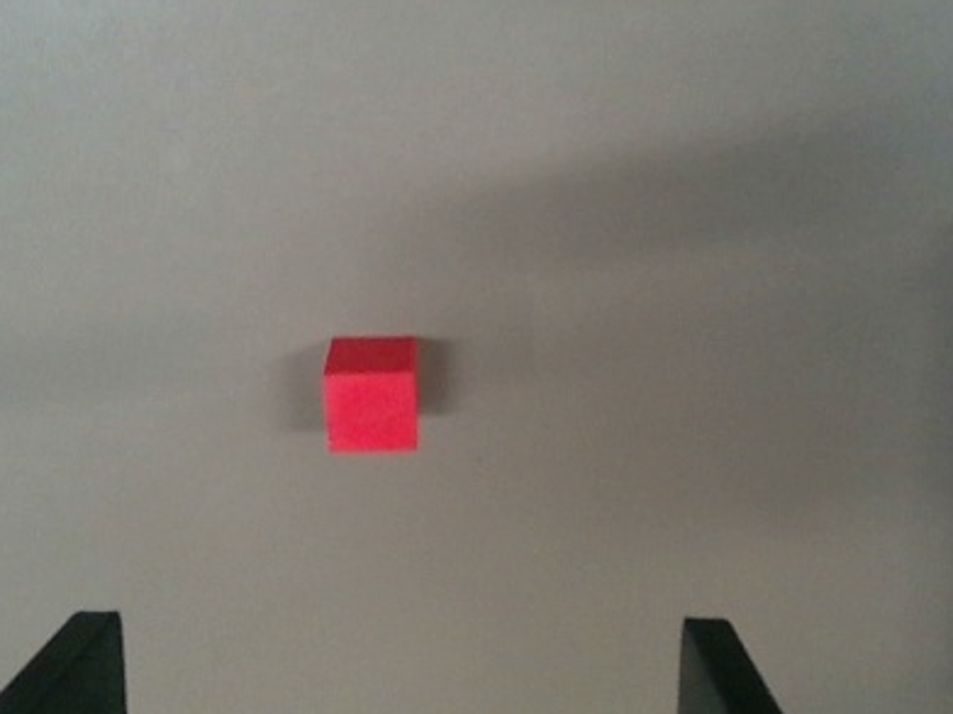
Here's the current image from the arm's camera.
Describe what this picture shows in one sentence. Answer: A red cube sits alone on a plain greyish surface, with the dark tips of two gripper fingers at the bottom corners of the view.
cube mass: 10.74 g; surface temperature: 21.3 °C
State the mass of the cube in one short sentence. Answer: The cube has a mass of 10.74 g.
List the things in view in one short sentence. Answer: A red cube, a plain grey surface and two dark gripper fingers are in view.
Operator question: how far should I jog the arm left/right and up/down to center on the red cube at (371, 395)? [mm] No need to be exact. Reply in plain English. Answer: To aim the arm at the red cube at (371, 395), jog it 24 millimetres to the left and 18 millimetres up.
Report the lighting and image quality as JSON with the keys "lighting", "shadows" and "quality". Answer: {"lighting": "dim", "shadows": "soft", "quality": "slightly blurry and grainy"}
